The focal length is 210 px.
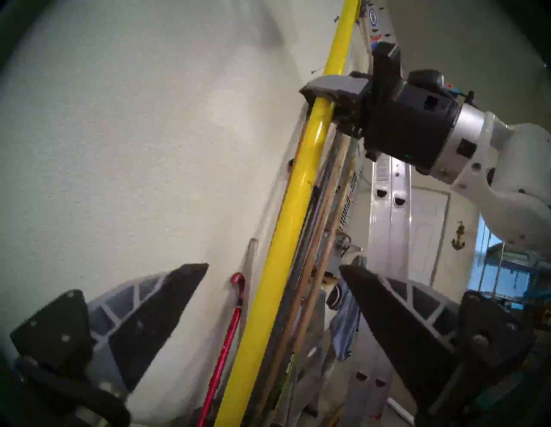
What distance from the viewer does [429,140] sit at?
156 millimetres

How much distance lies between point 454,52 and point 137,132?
282.3cm

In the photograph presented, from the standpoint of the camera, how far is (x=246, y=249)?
0.599m

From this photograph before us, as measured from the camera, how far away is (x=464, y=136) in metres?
0.133

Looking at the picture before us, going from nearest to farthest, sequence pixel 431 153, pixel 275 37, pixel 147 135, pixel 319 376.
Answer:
pixel 431 153
pixel 147 135
pixel 275 37
pixel 319 376

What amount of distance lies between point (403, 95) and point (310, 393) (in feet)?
3.952

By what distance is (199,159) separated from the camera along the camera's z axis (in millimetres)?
397

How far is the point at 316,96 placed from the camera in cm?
22.7

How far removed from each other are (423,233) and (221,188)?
99.95 inches

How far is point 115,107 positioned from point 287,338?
0.766m

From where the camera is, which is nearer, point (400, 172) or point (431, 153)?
point (431, 153)

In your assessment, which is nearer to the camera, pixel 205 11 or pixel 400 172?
pixel 205 11

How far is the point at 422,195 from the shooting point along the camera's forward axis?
2.291 m

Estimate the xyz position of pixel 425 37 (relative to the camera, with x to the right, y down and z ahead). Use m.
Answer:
(1.510, -1.722, 1.586)

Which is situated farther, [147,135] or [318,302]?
[318,302]

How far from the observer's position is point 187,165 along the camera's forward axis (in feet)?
1.236

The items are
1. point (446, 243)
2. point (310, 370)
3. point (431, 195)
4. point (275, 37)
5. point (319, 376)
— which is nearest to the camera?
point (275, 37)

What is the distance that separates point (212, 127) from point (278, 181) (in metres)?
0.300

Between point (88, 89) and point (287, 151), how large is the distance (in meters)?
0.531

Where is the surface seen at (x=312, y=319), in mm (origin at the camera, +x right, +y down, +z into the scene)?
(175, 470, 885)

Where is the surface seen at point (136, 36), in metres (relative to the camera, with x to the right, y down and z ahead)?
(-0.195, -0.252, 0.238)

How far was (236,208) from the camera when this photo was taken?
1.705ft

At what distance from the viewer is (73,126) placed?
0.696 ft
